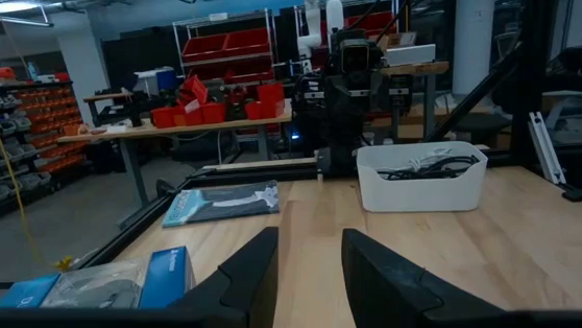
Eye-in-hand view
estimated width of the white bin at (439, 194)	19 cm
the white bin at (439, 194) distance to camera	53 cm
